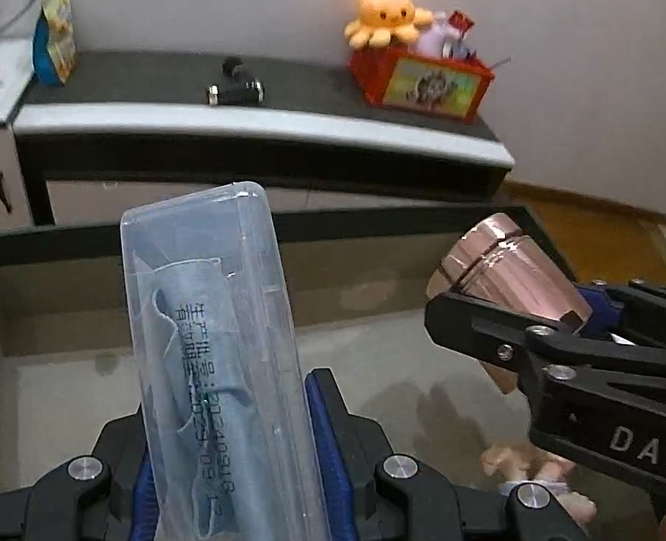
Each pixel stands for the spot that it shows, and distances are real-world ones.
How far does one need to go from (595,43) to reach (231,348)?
1.733 meters

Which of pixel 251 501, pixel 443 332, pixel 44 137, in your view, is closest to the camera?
pixel 251 501

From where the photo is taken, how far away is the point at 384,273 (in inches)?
9.18

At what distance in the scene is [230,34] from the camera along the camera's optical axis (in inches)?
40.33

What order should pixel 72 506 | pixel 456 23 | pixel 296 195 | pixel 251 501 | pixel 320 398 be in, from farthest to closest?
1. pixel 456 23
2. pixel 296 195
3. pixel 320 398
4. pixel 251 501
5. pixel 72 506

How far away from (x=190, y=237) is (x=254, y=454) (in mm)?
46

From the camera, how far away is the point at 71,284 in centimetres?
16.2

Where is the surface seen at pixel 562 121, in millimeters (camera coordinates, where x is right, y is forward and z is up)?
(910, 1519, 549)

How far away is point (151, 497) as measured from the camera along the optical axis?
0.073 m

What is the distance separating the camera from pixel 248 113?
88.9cm

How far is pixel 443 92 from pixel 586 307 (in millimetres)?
1058

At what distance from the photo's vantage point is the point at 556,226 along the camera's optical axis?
174.6 cm

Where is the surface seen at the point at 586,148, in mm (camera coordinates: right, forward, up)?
(1104, 1658, 495)

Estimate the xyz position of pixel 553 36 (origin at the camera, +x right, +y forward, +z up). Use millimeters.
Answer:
(767, 1223, 742)

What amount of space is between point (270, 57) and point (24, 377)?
112.9 centimetres

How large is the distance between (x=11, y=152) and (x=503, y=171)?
1.158 metres

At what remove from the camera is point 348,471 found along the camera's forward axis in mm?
80

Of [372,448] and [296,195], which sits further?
[296,195]

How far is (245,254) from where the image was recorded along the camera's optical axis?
0.091 meters

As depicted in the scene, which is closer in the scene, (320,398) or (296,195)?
(320,398)

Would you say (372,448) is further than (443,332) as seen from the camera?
No

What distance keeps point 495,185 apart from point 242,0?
0.795 meters

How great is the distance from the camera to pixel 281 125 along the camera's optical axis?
2.934 ft
